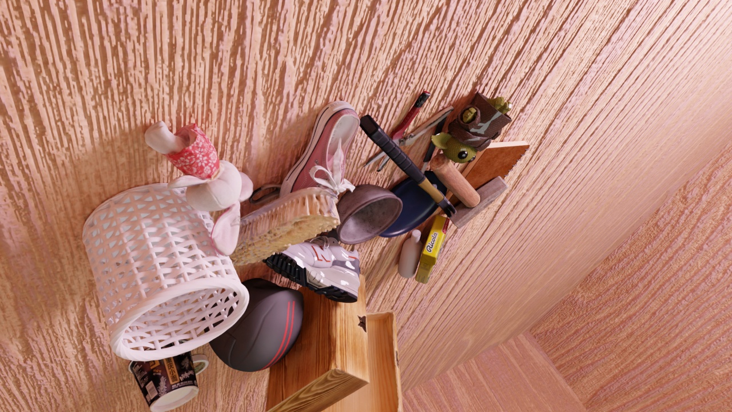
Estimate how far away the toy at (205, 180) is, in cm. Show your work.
Edge pixels: (149, 126), (237, 244)
True size across the view ≈ 20.1 cm
Size in pixels = √((237 - 149)² + (244 - 126)²) = 147 px
Focal length ≈ 520 px
Distance = focal length · true size / size in pixels = 520 · 20.1 / 147 = 71.1 cm
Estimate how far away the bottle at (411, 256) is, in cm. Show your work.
Edge pixels: (417, 229), (403, 277)
True size across the view ≈ 13.1 cm
Size in pixels = √((417 - 403)² + (277 - 229)²) = 50 px
Distance = focal length · true size / size in pixels = 520 · 13.1 / 50 = 136.2 cm
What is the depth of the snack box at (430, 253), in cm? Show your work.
Edge pixels: (444, 216), (419, 282)
True size across the view ≈ 18.4 cm
Size in pixels = √((444 - 419)² + (282 - 216)²) = 71 px
Distance = focal length · true size / size in pixels = 520 · 18.4 / 71 = 134.8 cm
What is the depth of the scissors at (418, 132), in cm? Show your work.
Edge pixels: (426, 91), (364, 167)
True size across the view ≈ 17.9 cm
Size in pixels = √((426 - 364)² + (167 - 91)²) = 98 px
Distance = focal length · true size / size in pixels = 520 · 17.9 / 98 = 95.0 cm
